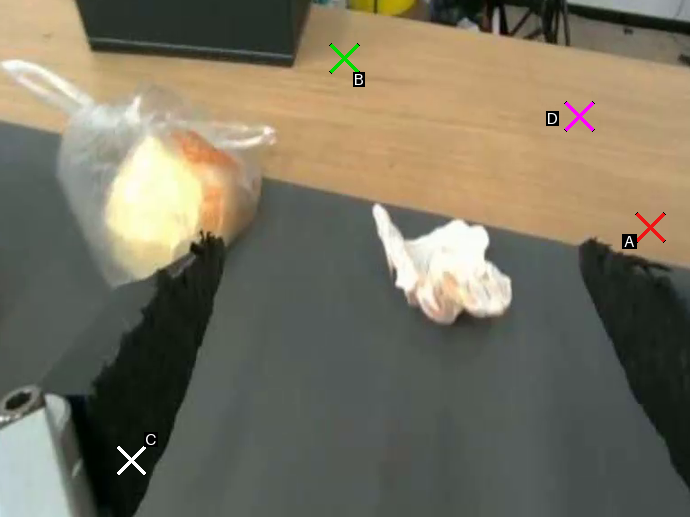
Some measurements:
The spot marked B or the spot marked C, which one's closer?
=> the spot marked C
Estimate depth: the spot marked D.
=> 40.0 centimeters
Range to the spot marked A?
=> 32.2 centimeters
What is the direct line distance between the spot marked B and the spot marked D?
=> 23.3 centimeters
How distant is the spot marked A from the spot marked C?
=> 36.8 centimeters
